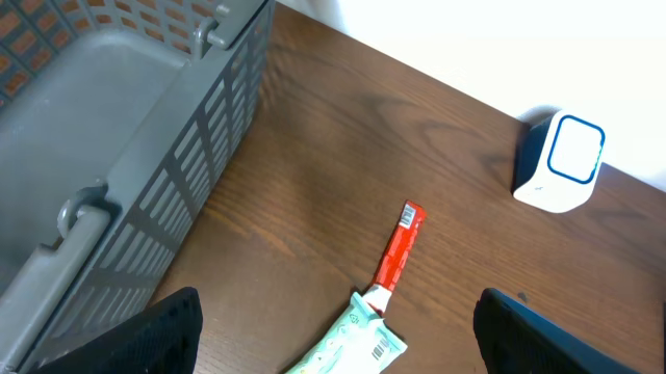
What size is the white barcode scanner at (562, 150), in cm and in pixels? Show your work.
Real size ≈ 13.8 cm
Edge pixels: (543, 209), (574, 115)
Size in pixels = √((574 − 543)² + (209 − 115)²) = 99 px
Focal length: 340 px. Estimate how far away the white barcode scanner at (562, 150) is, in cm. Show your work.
Distance = focal length × real size ÷ size in pixels = 340 × 13.8 ÷ 99 = 47.4 cm
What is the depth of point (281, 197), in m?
0.43
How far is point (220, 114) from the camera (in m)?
0.26
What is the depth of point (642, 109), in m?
0.46
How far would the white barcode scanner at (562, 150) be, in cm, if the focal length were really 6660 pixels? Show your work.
Distance = focal length × real size ÷ size in pixels = 6660 × 13.8 ÷ 99 = 928.4 cm
